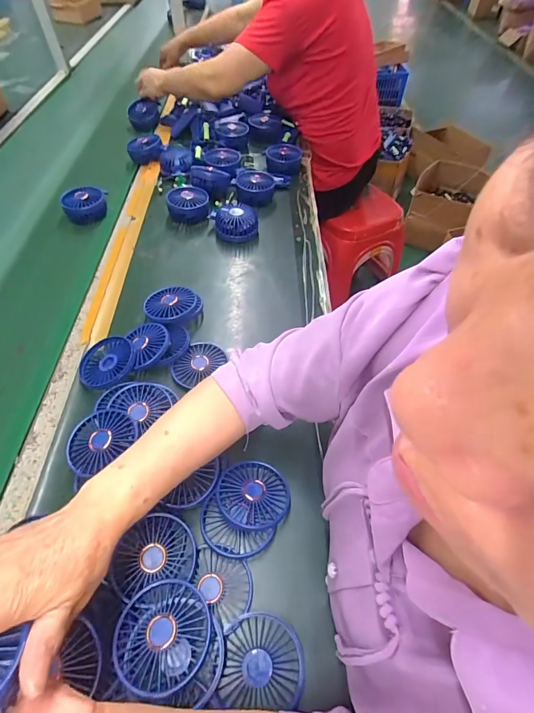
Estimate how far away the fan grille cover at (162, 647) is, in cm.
35.0
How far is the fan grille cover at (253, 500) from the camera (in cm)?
45.5
